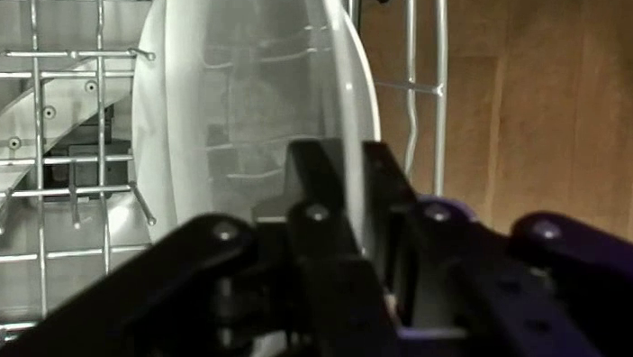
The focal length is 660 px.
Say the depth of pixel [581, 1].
1.273 m or so.
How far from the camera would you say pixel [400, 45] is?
1.168 m or so.
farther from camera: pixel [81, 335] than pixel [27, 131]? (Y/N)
N.
